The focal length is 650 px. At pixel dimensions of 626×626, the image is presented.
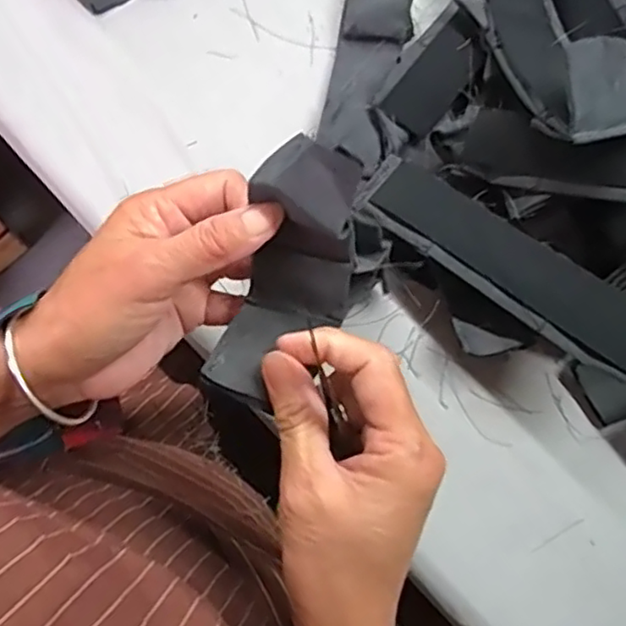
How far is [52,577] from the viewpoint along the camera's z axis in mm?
219

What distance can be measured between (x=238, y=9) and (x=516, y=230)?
0.256 metres

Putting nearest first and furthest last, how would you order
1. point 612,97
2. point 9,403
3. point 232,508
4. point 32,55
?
point 9,403
point 612,97
point 232,508
point 32,55

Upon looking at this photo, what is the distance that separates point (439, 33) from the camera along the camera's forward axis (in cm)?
43.8

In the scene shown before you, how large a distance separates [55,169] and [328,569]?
357 millimetres

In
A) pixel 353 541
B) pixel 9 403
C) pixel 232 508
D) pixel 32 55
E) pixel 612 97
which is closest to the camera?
pixel 353 541

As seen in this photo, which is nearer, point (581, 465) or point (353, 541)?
point (353, 541)

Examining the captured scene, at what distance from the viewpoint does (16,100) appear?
45.6cm

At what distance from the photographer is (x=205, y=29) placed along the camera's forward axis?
1.540 feet

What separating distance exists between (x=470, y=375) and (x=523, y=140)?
153 mm

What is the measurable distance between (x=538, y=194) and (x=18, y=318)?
294 millimetres

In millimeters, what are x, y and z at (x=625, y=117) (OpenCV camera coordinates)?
(167, -105, 349)

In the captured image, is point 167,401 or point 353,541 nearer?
point 353,541

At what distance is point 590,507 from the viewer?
1.393 feet

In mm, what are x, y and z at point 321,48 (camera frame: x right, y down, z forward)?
(6, -193, 470)

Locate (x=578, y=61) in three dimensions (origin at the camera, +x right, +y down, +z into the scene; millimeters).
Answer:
(140, -133, 343)

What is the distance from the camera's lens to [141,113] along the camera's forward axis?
18.74 inches

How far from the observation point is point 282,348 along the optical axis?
0.870 feet

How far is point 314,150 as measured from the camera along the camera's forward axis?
0.244 m

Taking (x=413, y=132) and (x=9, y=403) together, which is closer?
(x=9, y=403)

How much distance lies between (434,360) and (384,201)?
11.0 cm

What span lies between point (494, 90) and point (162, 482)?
33.2 centimetres

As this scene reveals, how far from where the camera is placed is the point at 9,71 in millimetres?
454
